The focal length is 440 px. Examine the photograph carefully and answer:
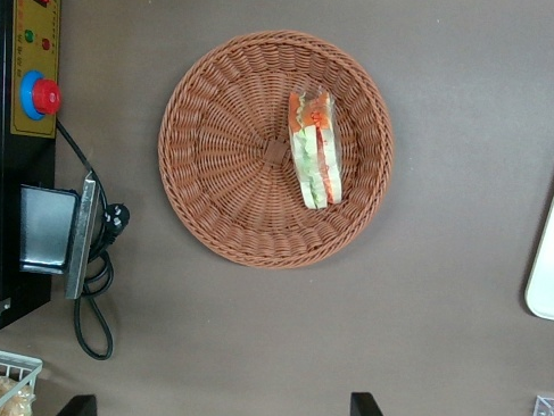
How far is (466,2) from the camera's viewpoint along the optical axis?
582 millimetres

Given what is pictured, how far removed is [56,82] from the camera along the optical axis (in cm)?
58.7

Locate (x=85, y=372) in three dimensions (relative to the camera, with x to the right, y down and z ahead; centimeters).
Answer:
(-27.7, 23.9, 63.5)

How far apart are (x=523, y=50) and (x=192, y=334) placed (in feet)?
1.958

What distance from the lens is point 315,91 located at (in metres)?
0.581

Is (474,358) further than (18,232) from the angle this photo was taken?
Yes

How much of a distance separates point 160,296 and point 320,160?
30.1cm

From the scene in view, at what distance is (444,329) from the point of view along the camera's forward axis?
0.619 m

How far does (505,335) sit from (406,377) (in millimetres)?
154

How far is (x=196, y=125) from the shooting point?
58.7 cm

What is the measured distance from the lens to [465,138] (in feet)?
1.956

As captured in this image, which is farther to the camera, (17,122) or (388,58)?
(388,58)

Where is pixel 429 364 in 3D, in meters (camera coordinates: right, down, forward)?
(0.220, 0.226, 0.624)

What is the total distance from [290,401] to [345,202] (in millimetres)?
302

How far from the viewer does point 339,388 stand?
0.630m

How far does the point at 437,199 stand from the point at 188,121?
0.351m

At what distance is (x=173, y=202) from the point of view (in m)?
0.558

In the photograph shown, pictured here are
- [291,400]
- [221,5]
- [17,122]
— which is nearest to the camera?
[17,122]

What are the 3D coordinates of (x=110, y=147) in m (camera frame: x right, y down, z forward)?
(-0.226, -0.082, 0.606)

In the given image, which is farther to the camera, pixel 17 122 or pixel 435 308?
pixel 435 308

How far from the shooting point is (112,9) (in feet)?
1.939

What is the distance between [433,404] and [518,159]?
0.368 meters

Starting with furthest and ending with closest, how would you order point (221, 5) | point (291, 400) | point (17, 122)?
point (291, 400) > point (221, 5) > point (17, 122)
